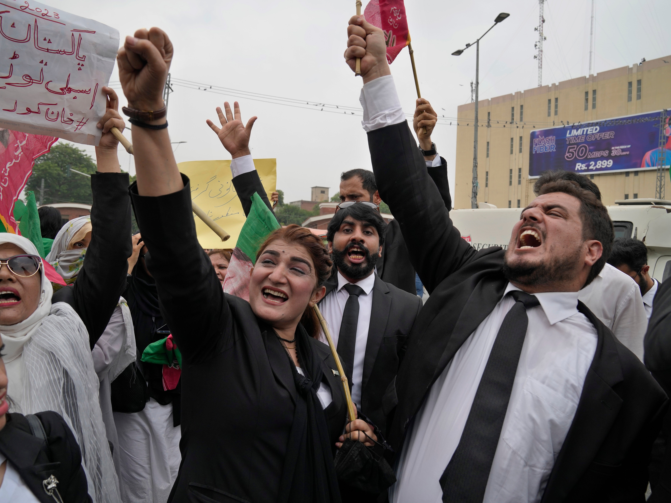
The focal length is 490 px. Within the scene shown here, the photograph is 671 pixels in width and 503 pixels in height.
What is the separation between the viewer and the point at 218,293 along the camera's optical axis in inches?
61.7

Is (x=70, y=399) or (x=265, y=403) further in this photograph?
(x=70, y=399)

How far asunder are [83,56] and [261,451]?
1765 millimetres

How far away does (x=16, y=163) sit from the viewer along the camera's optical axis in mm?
2805

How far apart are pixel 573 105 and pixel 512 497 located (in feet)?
161

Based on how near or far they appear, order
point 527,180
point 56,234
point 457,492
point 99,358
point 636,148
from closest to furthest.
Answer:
point 457,492 → point 99,358 → point 56,234 → point 636,148 → point 527,180

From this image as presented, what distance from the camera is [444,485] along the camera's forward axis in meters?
1.58

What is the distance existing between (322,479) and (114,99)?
6.06 ft

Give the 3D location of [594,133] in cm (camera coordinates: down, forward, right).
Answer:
(-872, 3593, 1906)

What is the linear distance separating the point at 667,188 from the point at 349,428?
38774 millimetres

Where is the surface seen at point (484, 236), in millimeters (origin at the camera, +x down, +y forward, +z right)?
(-303, 9624, 2926)

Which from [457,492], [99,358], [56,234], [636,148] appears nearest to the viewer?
[457,492]

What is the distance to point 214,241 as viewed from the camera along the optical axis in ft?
10.2

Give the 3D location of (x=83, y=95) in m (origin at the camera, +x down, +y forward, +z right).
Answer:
(-0.67, 2.10, -1.08)

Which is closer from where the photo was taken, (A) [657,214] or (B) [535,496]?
(B) [535,496]

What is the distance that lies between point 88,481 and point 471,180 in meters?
44.1

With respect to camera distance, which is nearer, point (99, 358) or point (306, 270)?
point (306, 270)

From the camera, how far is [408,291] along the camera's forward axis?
3.70 m

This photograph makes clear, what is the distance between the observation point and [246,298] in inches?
88.9

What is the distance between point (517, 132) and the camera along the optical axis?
4615 centimetres

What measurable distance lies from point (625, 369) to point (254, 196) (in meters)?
1.65

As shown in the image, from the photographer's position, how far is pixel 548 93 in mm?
45463

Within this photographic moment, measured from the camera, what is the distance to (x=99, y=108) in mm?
2166
